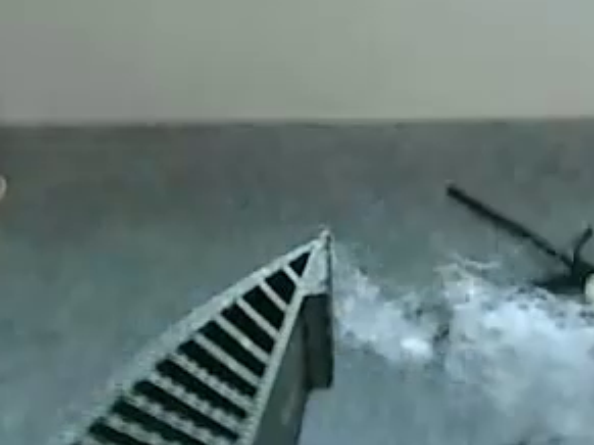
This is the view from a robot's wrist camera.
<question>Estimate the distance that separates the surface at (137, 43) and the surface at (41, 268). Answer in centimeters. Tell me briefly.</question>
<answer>17.6 cm or so.</answer>
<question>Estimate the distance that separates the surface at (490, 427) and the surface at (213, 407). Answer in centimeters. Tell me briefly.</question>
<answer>36.3 cm or so.</answer>
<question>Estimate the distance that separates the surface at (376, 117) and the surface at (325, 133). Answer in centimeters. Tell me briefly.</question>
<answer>3.9 cm or so.</answer>
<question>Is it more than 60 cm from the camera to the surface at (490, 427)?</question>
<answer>no</answer>
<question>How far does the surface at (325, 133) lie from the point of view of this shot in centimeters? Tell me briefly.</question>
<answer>Close to 64.5 cm.</answer>
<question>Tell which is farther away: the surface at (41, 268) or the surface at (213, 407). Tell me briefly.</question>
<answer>It would be the surface at (41, 268).</answer>
